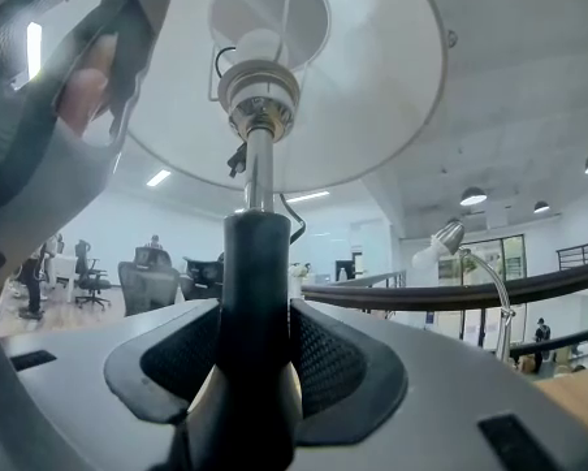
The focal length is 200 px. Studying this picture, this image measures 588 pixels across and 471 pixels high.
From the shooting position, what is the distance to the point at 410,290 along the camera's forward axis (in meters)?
0.682

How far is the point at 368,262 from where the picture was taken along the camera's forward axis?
5032 millimetres

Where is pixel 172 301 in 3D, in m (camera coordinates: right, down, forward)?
(-0.855, 0.508, 1.246)

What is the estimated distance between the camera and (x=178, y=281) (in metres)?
1.262

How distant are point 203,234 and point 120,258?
253.7 cm

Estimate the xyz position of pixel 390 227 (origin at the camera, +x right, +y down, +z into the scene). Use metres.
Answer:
(2.473, -0.168, 4.949)

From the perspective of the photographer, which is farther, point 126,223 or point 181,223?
point 181,223

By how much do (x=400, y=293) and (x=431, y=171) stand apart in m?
5.030

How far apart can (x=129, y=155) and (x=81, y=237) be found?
2438 millimetres

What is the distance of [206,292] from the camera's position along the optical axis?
1.197 metres

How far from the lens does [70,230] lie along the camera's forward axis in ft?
9.539

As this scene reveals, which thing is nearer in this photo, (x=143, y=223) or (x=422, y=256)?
(x=422, y=256)

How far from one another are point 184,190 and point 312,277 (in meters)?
5.144

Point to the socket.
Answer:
(255, 89)

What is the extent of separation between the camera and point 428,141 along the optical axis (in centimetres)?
338.3

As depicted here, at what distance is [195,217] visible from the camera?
5.581m

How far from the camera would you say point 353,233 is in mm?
5297

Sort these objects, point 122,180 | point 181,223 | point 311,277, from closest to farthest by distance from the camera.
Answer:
point 311,277 → point 122,180 → point 181,223
